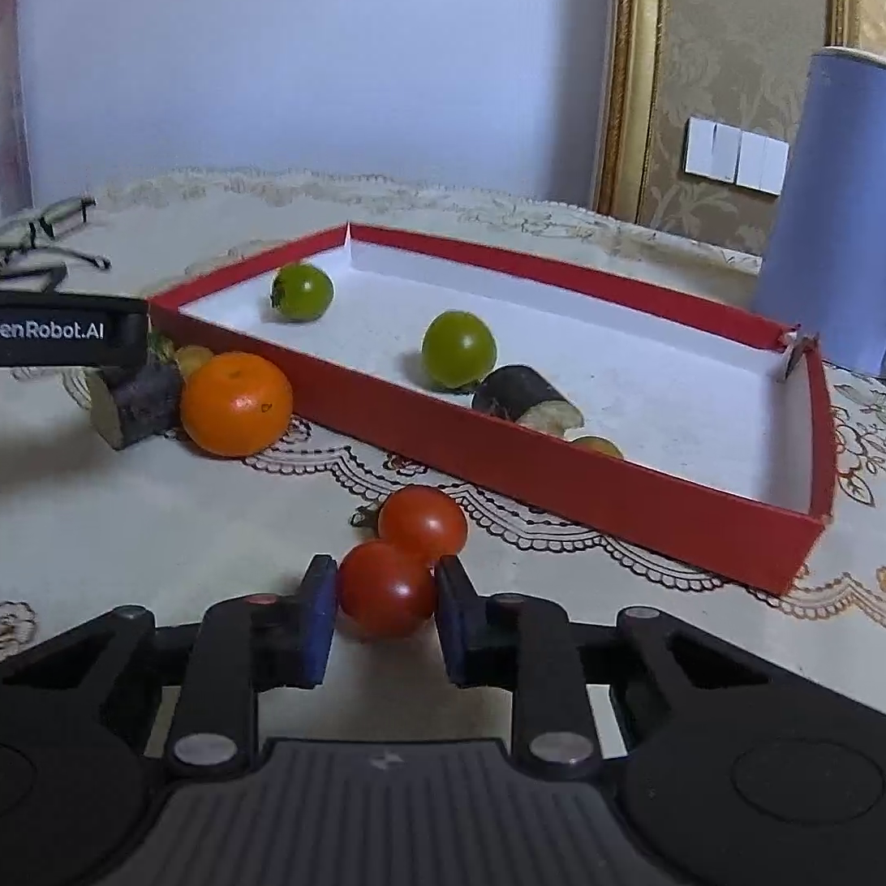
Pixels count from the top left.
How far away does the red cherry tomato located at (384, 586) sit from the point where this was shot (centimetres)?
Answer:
roughly 13.2 centimetres
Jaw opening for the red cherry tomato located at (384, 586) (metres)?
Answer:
roughly 0.020 metres
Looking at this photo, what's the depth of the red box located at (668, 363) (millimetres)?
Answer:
roughly 317 millimetres
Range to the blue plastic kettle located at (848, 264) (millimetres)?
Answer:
roughly 319 millimetres
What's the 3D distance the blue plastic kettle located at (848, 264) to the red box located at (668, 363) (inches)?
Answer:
roughly 7.0 inches
